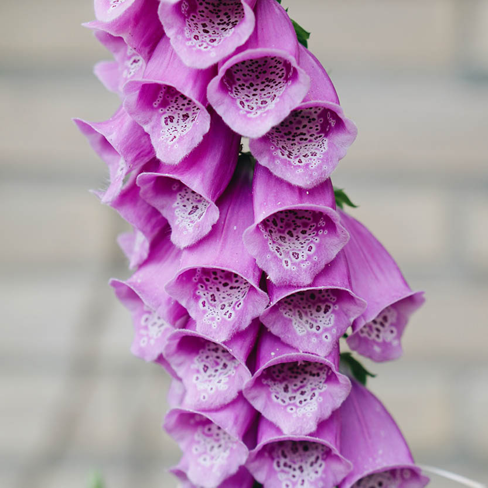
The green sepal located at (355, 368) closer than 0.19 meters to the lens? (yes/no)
No

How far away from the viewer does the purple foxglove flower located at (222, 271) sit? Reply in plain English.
Looks like 0.256 meters.

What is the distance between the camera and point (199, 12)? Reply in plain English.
I'd say 0.242 meters.

